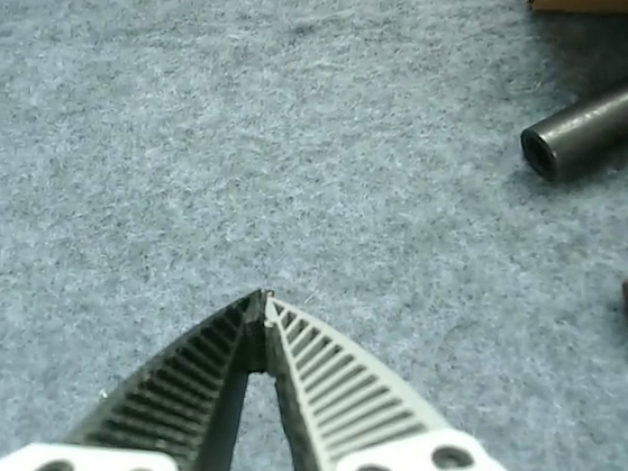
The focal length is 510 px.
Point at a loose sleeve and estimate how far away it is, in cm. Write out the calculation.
Pixel: (592, 126)
Endpoints: (578, 102), (605, 152)
Span in the image = sqrt((605 - 578)^2 + (152 - 102)^2) = 57 px
Actual span: about 1.7 cm
Depth = focal length * actual span / span in the image = 510 * 1.7 / 57 = 15.2 cm
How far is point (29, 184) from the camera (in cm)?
19.9
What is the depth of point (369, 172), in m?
0.171
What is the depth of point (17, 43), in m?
0.220
